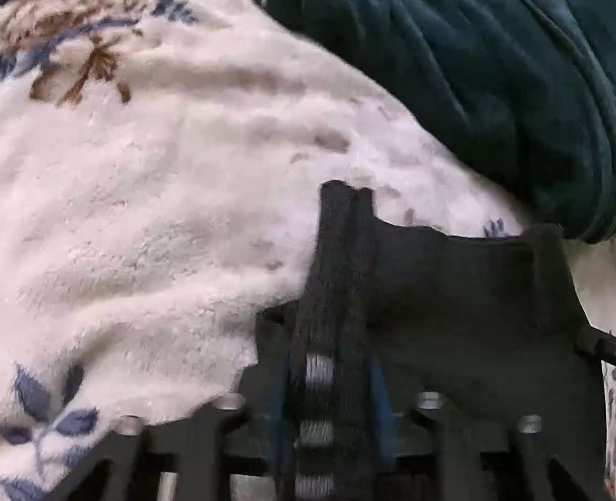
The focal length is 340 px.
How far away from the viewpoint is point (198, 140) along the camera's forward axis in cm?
16.3

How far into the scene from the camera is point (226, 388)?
0.127 meters

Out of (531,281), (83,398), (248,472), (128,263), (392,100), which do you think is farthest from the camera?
(392,100)

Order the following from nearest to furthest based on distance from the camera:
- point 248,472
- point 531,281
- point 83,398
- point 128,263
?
point 248,472 < point 83,398 < point 128,263 < point 531,281

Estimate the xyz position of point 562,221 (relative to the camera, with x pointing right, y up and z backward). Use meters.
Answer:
(0.242, 0.027, -0.252)

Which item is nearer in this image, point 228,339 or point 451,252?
point 228,339

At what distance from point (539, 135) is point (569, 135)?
33 mm

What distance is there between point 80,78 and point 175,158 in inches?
3.36

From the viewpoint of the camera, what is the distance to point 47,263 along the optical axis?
11.0cm

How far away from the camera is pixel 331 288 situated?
0.139 m

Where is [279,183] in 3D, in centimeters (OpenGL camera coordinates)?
(-1.5, 3.6, -17.6)

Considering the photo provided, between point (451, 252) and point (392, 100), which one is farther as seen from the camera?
point (392, 100)

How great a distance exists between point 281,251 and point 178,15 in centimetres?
18.4

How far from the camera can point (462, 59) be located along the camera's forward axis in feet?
0.739

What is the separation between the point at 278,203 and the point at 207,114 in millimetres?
66

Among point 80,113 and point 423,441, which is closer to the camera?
point 423,441

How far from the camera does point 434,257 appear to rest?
0.182m

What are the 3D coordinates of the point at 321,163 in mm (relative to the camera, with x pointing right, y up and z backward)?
(8, 51, -193)

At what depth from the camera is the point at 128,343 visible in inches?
4.61

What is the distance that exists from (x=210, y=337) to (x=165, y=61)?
16.0 centimetres

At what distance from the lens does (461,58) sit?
0.739 ft

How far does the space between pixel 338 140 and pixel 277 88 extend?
5.3cm

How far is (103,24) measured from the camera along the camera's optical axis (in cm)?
15.5
